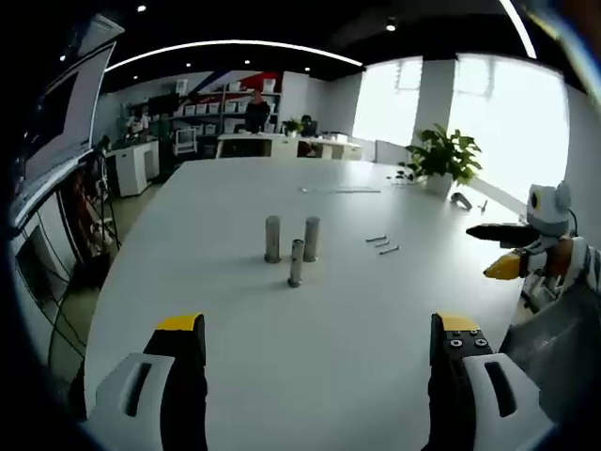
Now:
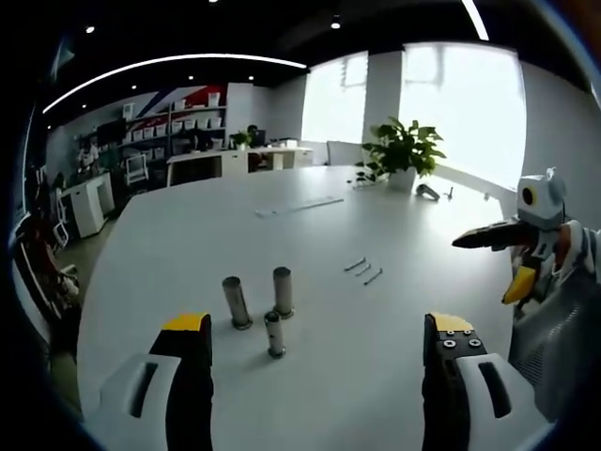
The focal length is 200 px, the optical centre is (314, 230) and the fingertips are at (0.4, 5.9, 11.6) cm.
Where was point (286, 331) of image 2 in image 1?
[306, 269]
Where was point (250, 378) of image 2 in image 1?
[268, 296]
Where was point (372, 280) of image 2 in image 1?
[388, 252]
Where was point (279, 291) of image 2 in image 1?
[308, 238]
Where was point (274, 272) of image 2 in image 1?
[307, 221]
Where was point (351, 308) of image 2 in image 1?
[364, 267]
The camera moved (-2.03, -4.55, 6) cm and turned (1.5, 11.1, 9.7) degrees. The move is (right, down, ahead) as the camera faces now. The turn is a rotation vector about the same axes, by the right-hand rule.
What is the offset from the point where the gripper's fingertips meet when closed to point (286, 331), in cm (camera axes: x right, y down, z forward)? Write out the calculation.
In image 1: (306, 269)
Lens distortion: too large to triangulate
Estimated depth ~ 20.5 cm
Right of the camera ~ -3.2 cm
Down from the camera ~ 11.5 cm
From the fingertips = (right, down, depth) - fingertips = (-3.2, 11.5, 20.5) - (0.4, 5.9, 11.6) = (-3.6, 5.6, 8.9) cm
Between the fingers? no
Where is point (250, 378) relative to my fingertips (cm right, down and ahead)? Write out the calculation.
In image 1: (268, 296)
Lens distortion: too large to triangulate
Estimated depth ~ 14.5 cm
Right of the camera ~ -6.2 cm
Down from the camera ~ 14.1 cm
From the fingertips = (right, down, depth) - fingertips = (-6.2, 14.1, 14.5) - (0.4, 5.9, 11.6) = (-6.6, 8.2, 2.9) cm
Between the fingers? no
